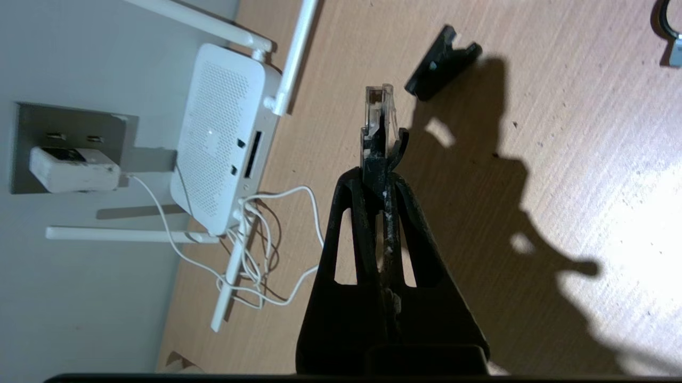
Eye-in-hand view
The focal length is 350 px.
<question>Where along the depth axis is the spot at (138, 138), counting from the camera?</question>
<answer>Roughly 40.1 cm from the viewpoint.</answer>
<question>Range to the spot at (607, 353)?</question>
<answer>About 23.0 cm from the camera.</answer>
<question>Depth order question: does the spot at (479, 277) come after the spot at (28, 300) going away from the camera? (Y/N)</question>
<answer>N</answer>
